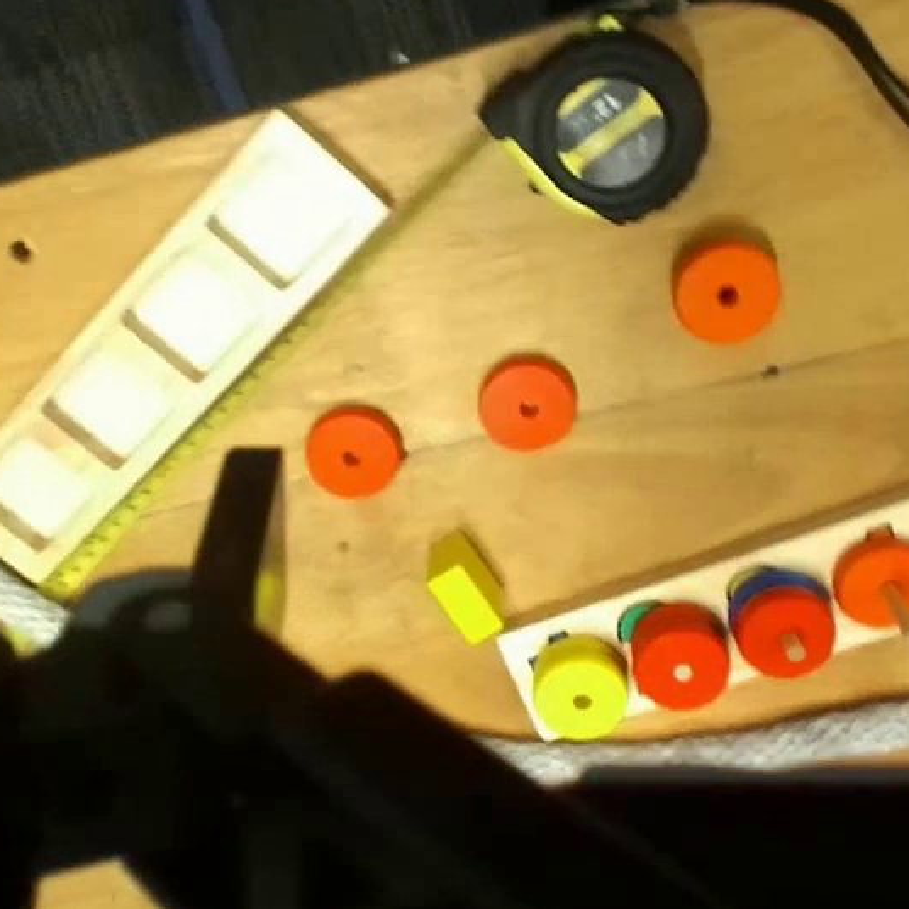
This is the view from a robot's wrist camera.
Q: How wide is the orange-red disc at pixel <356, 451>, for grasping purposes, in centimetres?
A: 3.8
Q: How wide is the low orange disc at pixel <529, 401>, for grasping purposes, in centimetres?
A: 3.6
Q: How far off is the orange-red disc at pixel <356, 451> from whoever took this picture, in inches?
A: 19.1
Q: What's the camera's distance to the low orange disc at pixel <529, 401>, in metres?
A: 0.470
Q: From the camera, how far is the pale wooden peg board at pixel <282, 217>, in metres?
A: 0.458
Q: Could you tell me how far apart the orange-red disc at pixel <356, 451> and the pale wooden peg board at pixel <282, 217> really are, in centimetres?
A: 9.7
